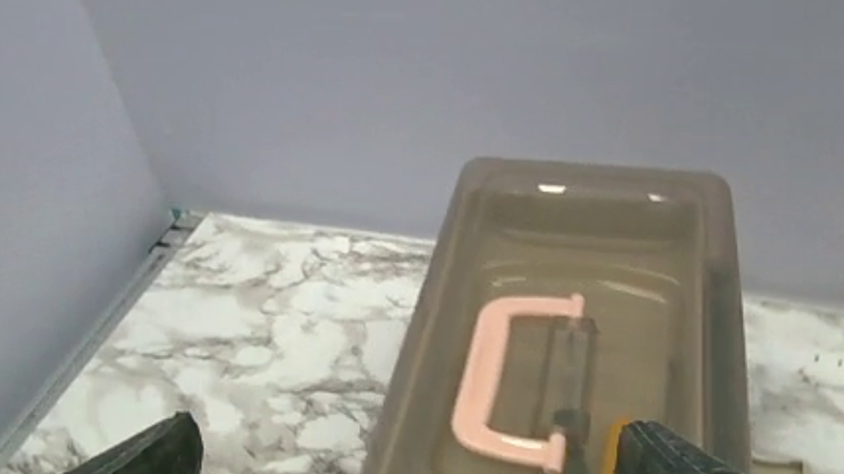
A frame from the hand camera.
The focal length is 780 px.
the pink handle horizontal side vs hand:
right
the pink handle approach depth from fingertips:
19.8 cm
